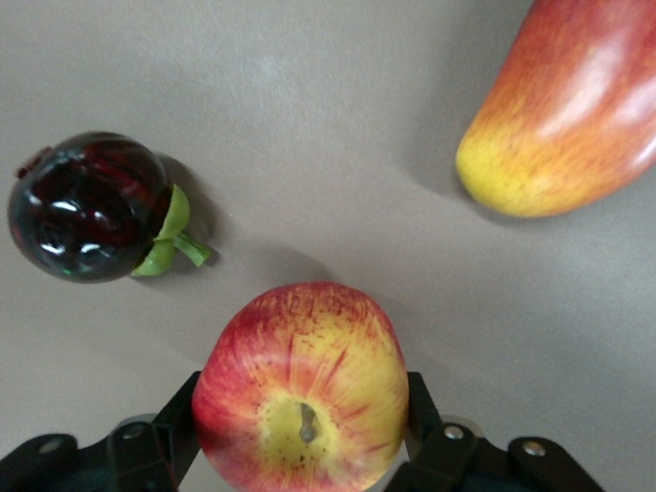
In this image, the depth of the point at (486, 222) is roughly 0.18 m.
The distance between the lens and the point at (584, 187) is 0.13 m.
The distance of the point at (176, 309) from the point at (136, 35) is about 0.13 m.
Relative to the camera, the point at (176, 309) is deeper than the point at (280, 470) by 0.09 m.
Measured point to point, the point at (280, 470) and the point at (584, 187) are 0.13 m apart.
